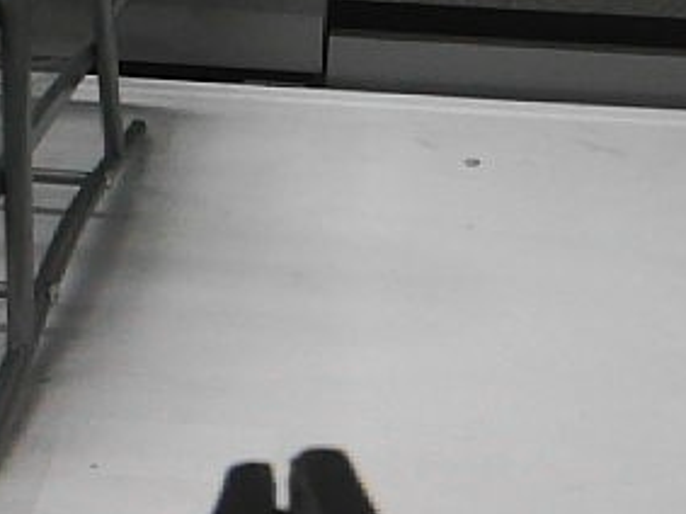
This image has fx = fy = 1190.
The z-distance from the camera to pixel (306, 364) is 17.9 in.
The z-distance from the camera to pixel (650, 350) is 18.8 in.
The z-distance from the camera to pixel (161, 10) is 26.9 in.
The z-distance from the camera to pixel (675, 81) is 27.1 in.
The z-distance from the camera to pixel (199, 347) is 18.1 in.
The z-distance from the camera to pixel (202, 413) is 16.7 in.
